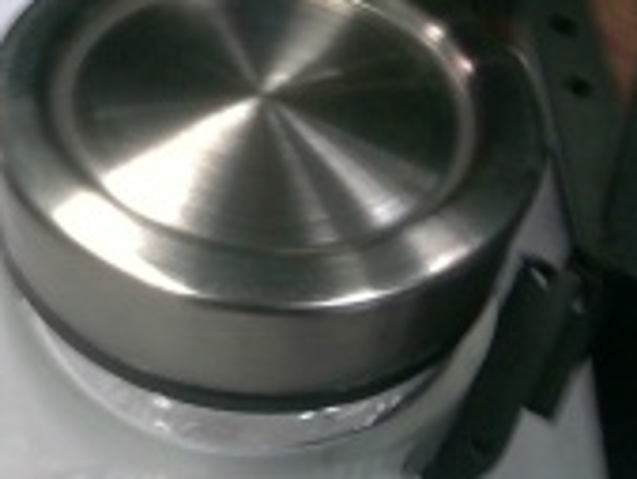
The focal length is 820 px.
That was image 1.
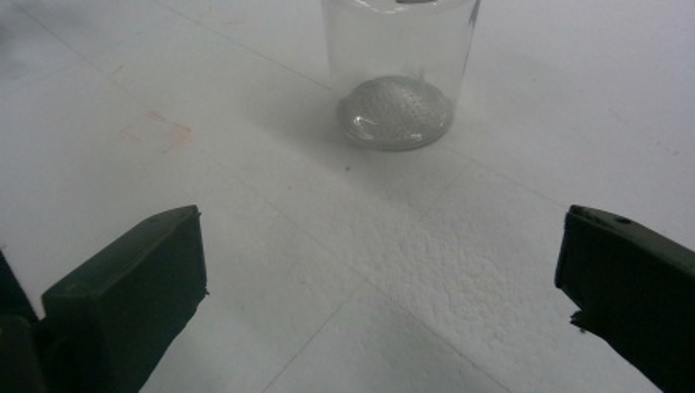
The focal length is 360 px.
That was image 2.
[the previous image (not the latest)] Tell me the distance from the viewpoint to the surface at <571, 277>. Around 0.134 m.
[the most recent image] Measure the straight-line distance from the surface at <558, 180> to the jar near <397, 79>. Around 0.099 m, point to point.
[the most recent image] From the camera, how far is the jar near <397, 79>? I'd say 0.175 m.
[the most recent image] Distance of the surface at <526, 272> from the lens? Approximately 0.155 m.
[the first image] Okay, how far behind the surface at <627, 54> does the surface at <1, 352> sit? by 0.098 m
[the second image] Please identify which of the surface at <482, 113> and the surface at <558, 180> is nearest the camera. Closer: the surface at <558, 180>
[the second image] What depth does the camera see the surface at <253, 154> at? That's 0.213 m.
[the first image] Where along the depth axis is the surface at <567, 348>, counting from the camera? Roughly 0.134 m from the viewpoint.
